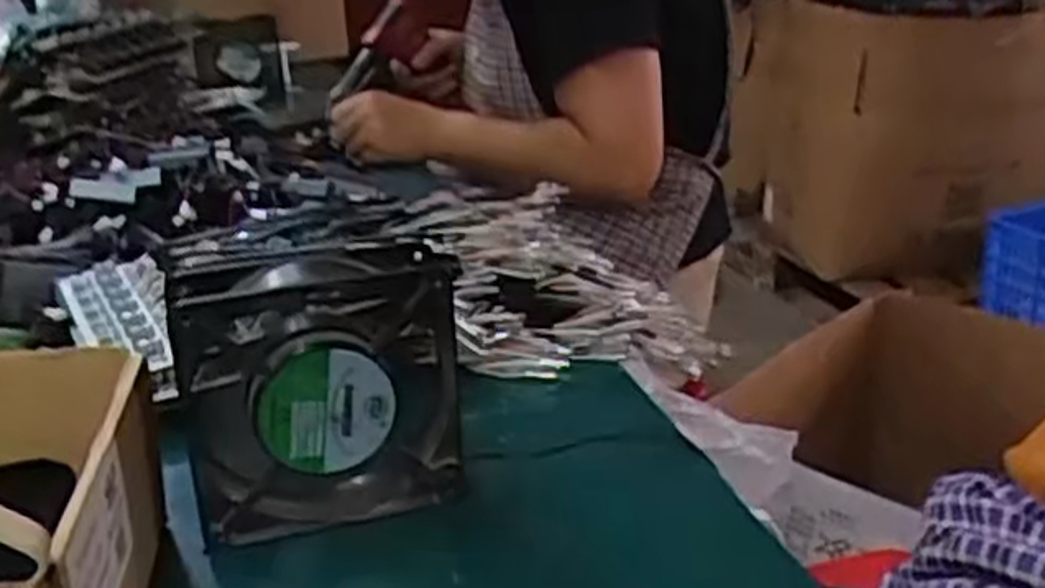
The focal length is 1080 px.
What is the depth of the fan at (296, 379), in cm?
49.4
